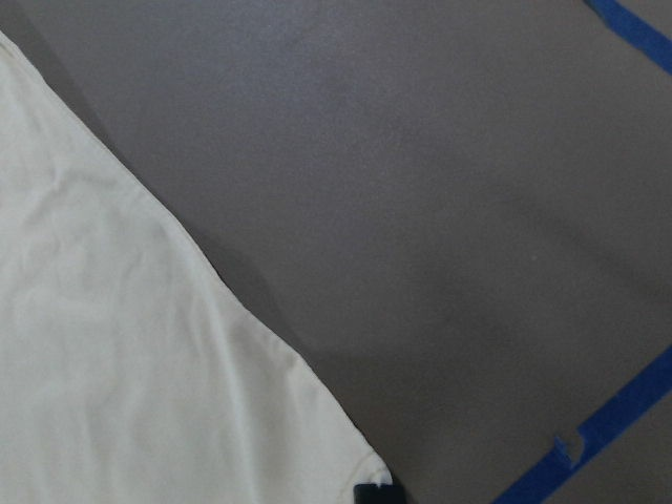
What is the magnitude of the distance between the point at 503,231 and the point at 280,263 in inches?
3.59

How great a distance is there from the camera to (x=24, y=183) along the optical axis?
0.805 ft

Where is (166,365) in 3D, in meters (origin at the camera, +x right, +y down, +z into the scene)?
(-0.074, 0.051, 0.212)

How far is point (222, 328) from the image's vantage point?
0.208m

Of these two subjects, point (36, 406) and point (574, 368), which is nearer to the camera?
point (574, 368)

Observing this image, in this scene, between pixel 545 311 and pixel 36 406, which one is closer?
pixel 545 311

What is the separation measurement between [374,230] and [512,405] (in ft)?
0.277

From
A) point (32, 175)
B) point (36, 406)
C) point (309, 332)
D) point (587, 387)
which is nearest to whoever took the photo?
point (587, 387)

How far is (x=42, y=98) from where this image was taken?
0.826 feet

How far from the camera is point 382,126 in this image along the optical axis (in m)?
0.206

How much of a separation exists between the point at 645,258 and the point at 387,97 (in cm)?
11.7

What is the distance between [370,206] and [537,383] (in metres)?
0.093

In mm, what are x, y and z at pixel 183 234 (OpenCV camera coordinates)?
(-69, -7, 220)

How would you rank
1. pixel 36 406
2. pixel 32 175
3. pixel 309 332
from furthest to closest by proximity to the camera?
pixel 32 175, pixel 36 406, pixel 309 332

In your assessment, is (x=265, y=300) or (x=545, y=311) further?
(x=265, y=300)

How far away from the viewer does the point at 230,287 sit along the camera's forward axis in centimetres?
21.0

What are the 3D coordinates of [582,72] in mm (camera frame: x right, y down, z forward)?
(97, -70, 190)

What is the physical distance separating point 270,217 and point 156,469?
0.386ft

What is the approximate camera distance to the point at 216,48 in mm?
232

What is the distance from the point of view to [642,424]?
6.51 inches

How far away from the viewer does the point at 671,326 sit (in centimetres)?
16.9

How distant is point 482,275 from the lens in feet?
0.611
